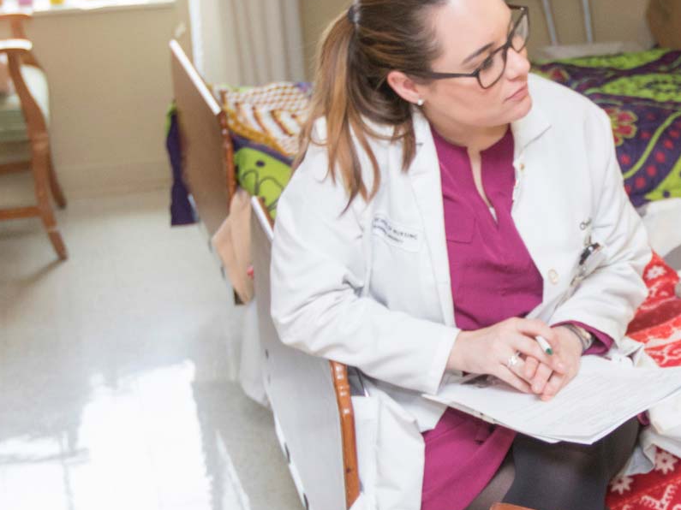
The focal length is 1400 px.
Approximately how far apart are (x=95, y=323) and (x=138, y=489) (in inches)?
37.2

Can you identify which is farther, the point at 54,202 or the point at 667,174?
the point at 54,202

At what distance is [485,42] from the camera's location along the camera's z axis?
1.77 m

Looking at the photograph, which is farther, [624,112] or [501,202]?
[624,112]

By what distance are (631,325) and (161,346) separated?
1545 mm

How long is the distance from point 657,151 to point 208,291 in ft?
4.24

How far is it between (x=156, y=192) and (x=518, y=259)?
3093 mm

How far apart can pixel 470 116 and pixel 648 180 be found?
57.8 inches

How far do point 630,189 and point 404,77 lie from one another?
1480 millimetres

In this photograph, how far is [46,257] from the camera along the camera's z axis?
13.7ft

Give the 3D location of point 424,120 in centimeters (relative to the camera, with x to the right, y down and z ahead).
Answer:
(11, -18, 188)

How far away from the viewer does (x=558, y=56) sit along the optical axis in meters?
4.89

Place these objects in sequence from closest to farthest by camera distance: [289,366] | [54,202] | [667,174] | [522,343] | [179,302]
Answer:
[522,343], [289,366], [667,174], [179,302], [54,202]

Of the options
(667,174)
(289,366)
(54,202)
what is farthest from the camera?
(54,202)

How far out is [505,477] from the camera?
1804 millimetres

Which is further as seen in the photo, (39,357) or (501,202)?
(39,357)

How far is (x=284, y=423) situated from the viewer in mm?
2309

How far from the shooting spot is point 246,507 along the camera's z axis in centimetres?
266

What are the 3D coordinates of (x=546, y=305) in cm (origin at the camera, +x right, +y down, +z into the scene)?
(28, 7, 191)

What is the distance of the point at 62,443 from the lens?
2.97 metres

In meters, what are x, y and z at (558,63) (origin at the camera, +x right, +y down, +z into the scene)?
(0.64, -0.56, 4.06)

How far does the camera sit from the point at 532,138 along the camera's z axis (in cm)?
190

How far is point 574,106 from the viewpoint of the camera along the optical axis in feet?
6.39
